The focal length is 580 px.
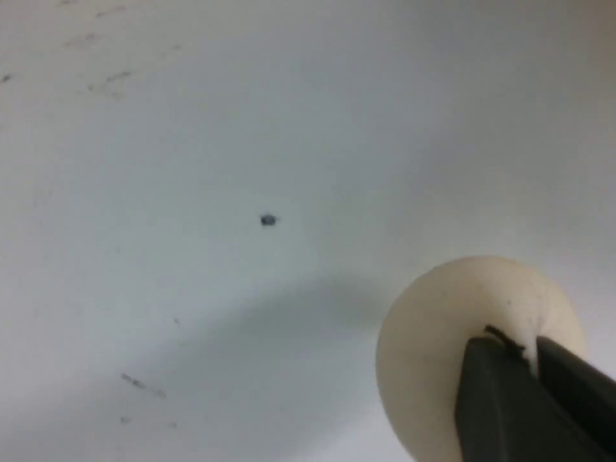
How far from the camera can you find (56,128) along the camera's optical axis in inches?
6.23

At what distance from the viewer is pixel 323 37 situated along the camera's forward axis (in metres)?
0.162

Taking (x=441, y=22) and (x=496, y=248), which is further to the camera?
(x=496, y=248)

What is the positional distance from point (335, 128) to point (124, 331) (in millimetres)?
89

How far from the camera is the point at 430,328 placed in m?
0.127

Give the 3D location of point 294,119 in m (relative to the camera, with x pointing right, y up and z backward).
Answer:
(-0.004, 0.032, -0.167)

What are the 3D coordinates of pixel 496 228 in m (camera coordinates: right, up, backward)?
(0.059, 0.001, -0.186)

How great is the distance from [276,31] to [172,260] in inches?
2.86

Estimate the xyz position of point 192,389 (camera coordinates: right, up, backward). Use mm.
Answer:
(-37, -51, -185)

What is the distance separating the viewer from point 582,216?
189mm

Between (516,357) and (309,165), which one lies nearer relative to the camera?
(516,357)

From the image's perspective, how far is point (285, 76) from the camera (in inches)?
6.45

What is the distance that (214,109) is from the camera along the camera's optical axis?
0.163 meters

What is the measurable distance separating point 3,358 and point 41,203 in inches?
2.00

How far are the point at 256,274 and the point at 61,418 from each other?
78 millimetres

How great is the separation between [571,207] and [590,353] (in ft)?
0.174

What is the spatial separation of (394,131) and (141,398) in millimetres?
115

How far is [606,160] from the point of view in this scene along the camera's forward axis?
0.186 meters

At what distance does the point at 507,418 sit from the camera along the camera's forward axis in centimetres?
9.0

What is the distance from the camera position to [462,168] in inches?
7.05

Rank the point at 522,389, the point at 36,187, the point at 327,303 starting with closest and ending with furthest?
the point at 522,389 → the point at 36,187 → the point at 327,303

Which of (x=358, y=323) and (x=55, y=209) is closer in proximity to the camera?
(x=55, y=209)

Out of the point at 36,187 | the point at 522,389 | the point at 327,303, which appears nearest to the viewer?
the point at 522,389
